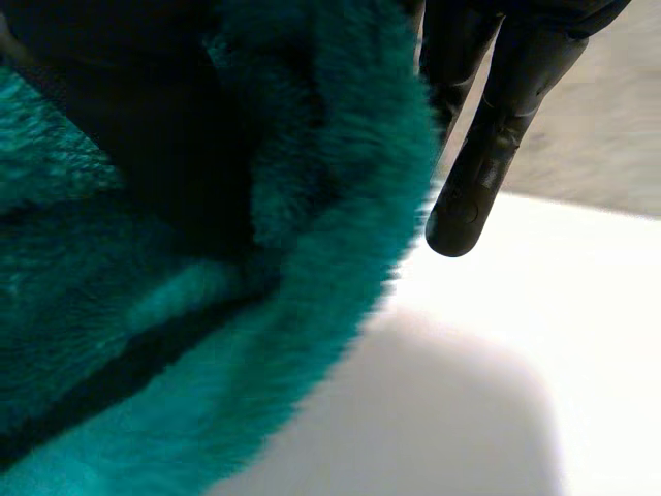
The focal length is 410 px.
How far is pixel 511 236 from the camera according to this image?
364mm

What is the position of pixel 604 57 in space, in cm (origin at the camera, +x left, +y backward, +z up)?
(-31.8, -46.1, 21.4)

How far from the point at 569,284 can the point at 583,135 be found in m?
0.311

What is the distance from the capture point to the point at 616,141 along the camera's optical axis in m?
0.479

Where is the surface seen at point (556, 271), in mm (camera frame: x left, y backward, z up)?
(-166, -292, -19)

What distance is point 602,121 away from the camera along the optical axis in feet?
1.573

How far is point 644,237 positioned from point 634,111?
6.38 inches

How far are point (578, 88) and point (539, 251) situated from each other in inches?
10.83

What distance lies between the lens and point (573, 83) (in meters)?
0.482

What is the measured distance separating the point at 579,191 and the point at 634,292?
28.8 centimetres

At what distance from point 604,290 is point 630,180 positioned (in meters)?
0.301

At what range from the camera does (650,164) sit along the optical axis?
470 millimetres

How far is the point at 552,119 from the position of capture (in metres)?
0.504

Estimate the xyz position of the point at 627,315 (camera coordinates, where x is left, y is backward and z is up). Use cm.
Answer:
(-17.7, -23.8, -4.2)

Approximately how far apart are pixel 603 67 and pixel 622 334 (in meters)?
0.388

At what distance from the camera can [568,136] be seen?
0.501 m

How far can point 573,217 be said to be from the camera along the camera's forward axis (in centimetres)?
45.3

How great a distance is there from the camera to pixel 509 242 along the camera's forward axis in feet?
1.122
